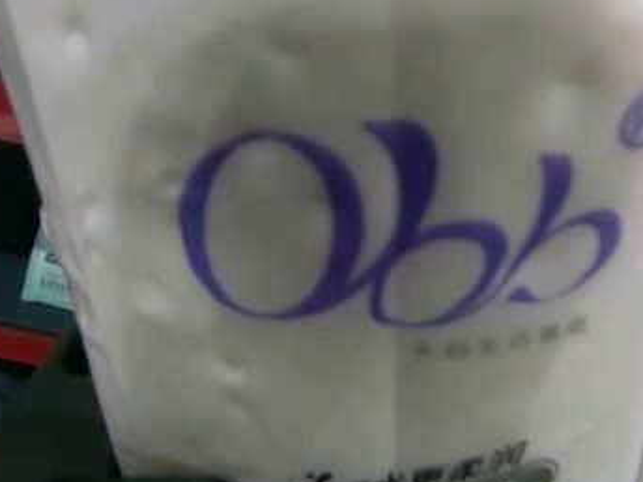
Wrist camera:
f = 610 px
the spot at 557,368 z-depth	6 centimeters
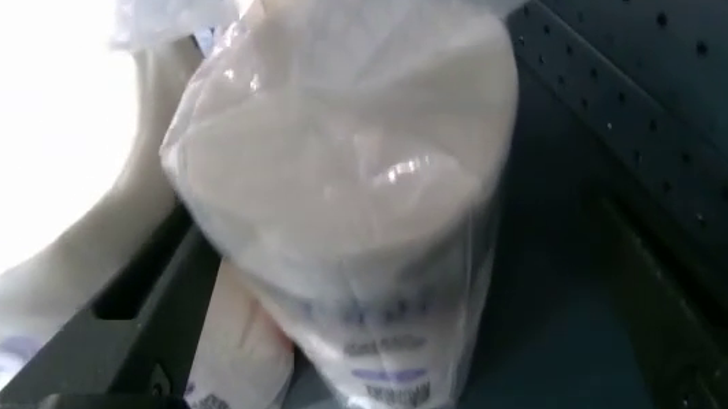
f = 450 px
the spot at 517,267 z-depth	24 centimeters
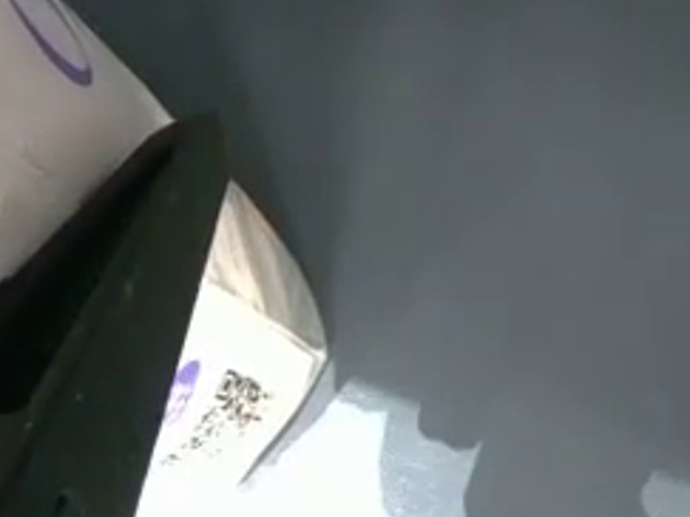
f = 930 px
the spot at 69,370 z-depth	9 centimeters
